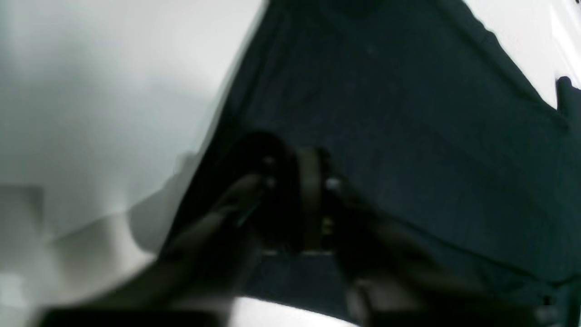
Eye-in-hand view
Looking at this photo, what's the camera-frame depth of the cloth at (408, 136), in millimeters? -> 223 mm
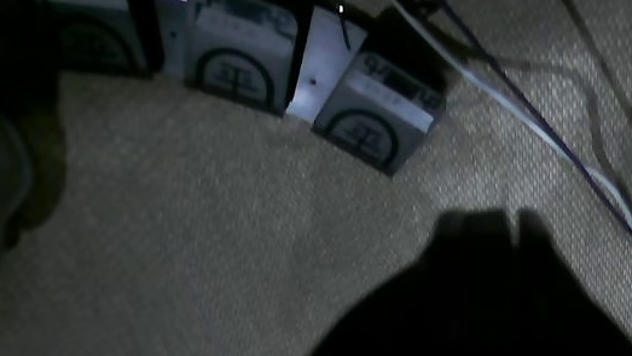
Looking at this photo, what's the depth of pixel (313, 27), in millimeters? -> 620 mm
